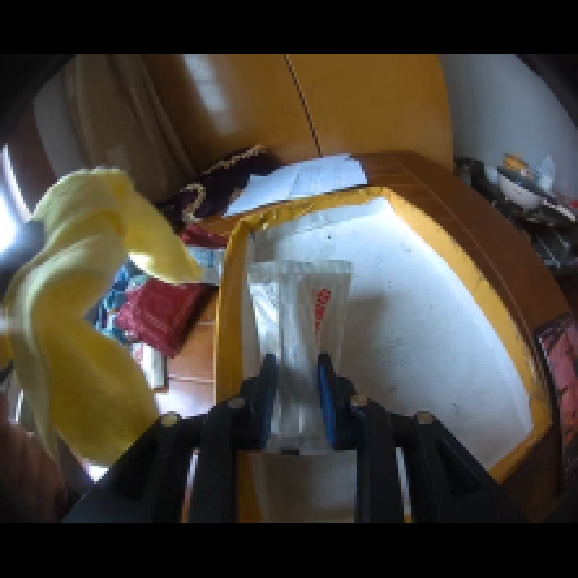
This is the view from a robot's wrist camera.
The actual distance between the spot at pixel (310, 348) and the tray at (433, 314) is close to 112 millimetres.
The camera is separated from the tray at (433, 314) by 151 millimetres.
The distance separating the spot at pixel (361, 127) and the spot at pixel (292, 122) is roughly 196 millimetres.
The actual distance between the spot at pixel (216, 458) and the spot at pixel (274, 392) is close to 54 millimetres.
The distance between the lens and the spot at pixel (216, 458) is 49 millimetres.
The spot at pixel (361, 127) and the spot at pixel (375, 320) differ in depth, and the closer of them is the spot at pixel (375, 320).
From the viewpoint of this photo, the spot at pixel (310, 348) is 107 millimetres away.
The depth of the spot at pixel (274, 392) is 101 millimetres.
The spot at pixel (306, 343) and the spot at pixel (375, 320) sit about 83 millimetres from each other.
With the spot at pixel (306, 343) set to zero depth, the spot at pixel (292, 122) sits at 371 millimetres.
